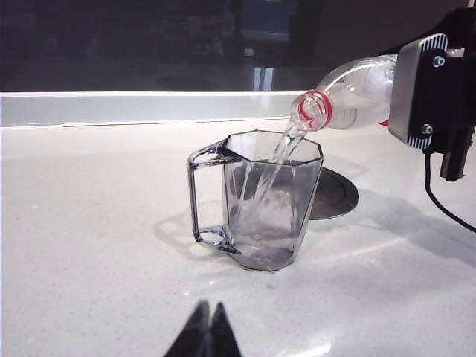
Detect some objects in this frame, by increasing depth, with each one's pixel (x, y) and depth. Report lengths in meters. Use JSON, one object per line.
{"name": "clear glass mug", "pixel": [268, 206], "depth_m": 0.261}
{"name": "black round disc", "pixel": [335, 195], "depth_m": 0.424}

